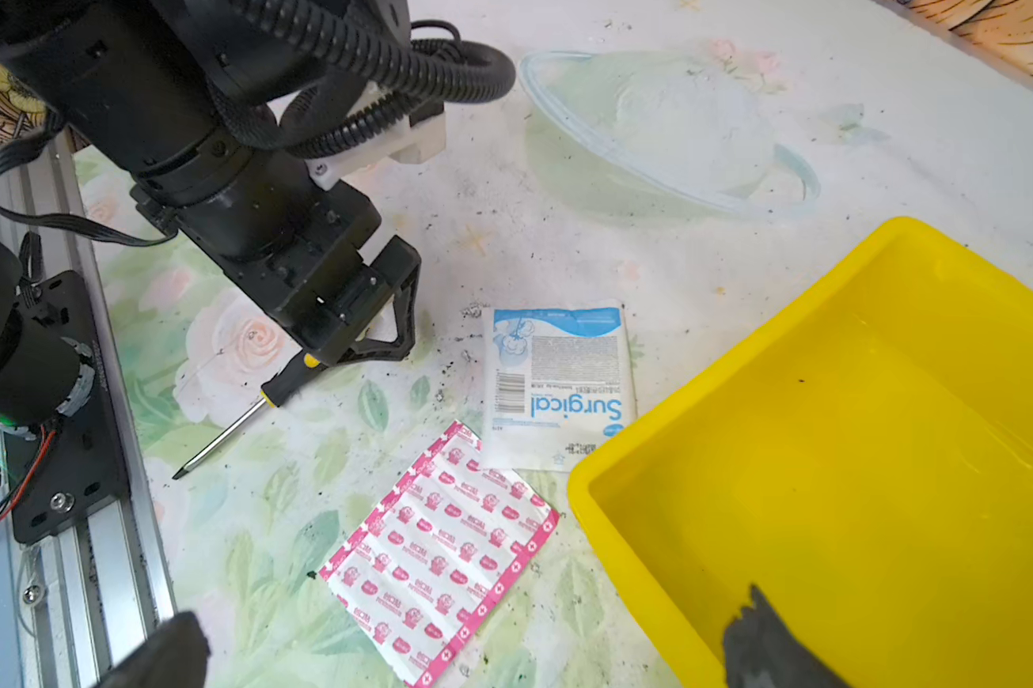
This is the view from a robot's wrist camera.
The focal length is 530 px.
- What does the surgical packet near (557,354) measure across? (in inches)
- About 4 in across.
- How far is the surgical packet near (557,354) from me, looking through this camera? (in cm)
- It's 35 cm away.
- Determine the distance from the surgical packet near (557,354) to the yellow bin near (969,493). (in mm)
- My estimate is 231 mm.
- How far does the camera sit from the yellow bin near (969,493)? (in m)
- The depth is 0.28 m.
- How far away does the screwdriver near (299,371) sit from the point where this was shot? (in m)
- The screwdriver near (299,371) sits about 0.36 m away.
